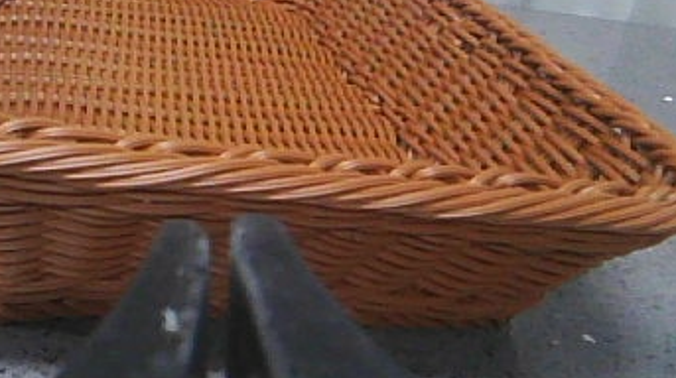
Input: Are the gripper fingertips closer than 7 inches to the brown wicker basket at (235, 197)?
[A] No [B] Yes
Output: [B]
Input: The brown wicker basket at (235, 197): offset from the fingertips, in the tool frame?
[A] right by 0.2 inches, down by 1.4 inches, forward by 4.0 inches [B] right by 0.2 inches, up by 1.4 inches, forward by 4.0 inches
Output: [A]
